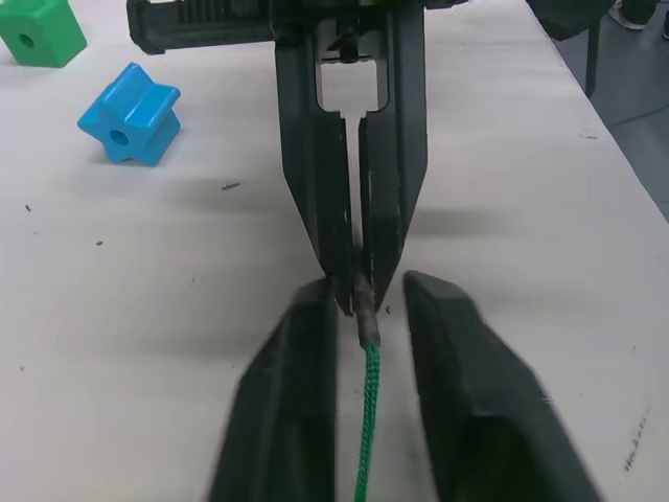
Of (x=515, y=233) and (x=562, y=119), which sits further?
(x=562, y=119)

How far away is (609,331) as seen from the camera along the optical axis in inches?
4.66

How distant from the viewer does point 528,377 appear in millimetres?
64

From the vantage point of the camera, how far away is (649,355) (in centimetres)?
11.4

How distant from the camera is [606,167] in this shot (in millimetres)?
169

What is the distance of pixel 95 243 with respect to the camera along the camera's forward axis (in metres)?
0.146

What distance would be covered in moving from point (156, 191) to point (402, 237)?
10.9cm

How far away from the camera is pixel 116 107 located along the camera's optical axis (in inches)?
6.00

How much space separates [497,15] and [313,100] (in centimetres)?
22.6

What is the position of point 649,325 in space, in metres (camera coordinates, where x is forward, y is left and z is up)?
(0.119, -0.093, -0.022)

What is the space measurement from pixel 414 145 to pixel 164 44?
0.240 ft

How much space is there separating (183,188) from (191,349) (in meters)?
0.073

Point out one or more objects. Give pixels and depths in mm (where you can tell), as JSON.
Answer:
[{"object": "cord", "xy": [365, 429]}, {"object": "blue block", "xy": [130, 98], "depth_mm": 158}]

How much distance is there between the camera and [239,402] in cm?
6.5

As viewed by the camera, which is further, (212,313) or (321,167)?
(212,313)

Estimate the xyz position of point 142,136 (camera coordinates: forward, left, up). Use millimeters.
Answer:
(158, 74, 45)

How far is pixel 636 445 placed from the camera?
9.9 cm

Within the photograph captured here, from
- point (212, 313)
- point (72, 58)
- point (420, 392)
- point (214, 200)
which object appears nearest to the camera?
point (420, 392)
